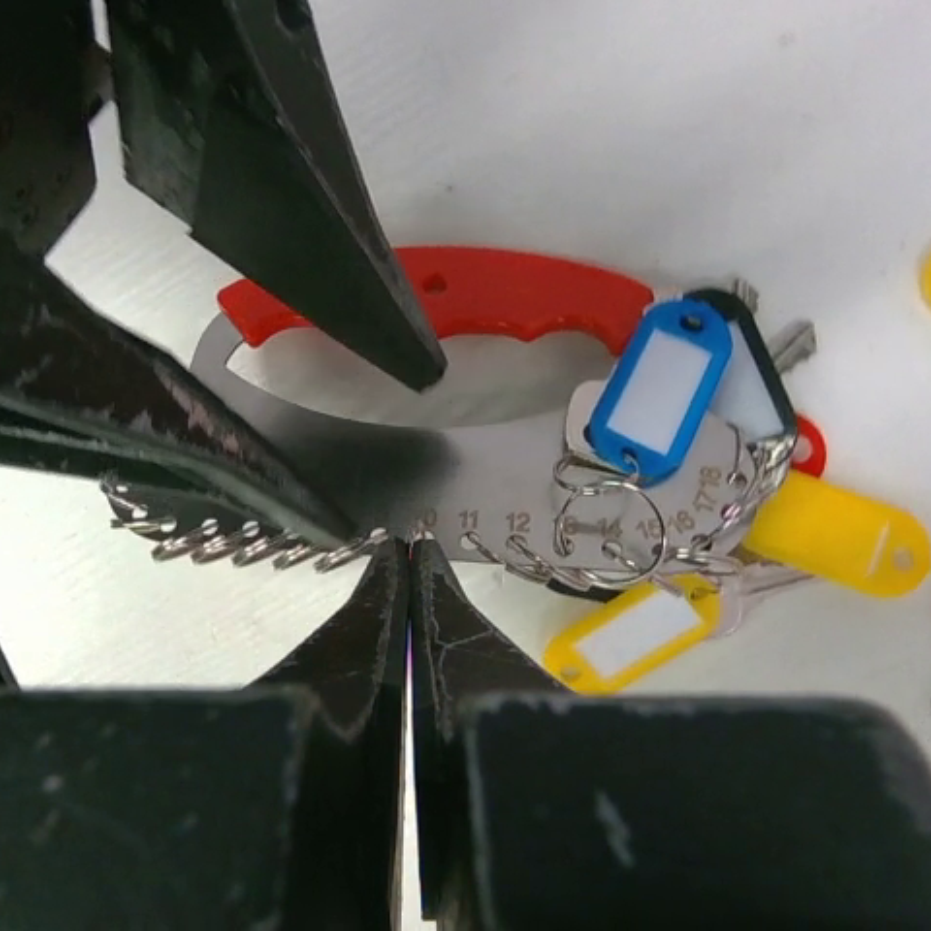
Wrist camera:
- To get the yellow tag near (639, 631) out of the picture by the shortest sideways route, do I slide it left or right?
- right
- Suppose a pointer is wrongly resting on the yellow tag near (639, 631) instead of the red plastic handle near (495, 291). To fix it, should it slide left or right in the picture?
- left
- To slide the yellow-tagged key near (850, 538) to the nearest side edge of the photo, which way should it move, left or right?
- right
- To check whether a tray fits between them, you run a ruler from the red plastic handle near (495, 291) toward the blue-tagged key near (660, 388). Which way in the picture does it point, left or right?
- right
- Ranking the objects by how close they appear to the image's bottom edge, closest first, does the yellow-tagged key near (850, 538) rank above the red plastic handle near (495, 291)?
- yes
